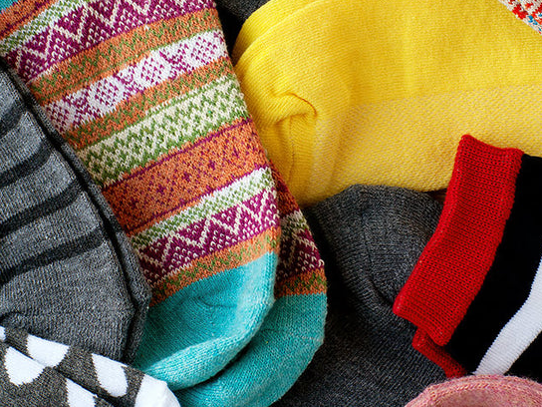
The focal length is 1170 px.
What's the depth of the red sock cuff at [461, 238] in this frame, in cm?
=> 45.2 centimeters
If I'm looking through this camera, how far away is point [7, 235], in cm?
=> 43.9 centimeters
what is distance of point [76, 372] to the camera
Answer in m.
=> 0.424 meters
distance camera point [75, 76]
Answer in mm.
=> 468 millimeters
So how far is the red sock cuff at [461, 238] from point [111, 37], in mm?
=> 161 millimeters
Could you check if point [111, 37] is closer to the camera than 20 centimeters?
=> no
